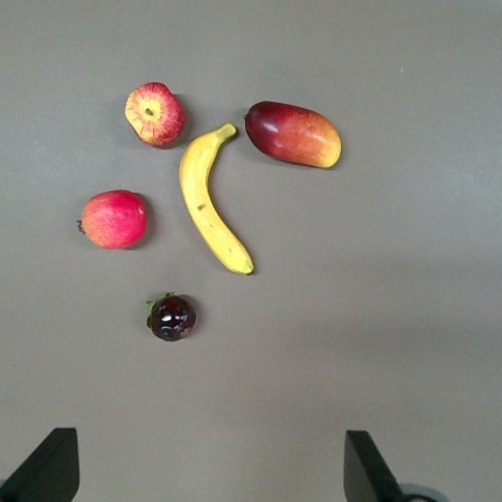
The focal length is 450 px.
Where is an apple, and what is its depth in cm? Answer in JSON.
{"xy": [157, 114], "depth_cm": 52.4}
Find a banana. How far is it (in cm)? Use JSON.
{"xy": [197, 160], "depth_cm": 55.5}
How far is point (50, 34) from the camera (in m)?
0.576
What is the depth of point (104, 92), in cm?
58.5
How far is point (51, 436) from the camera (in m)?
0.141
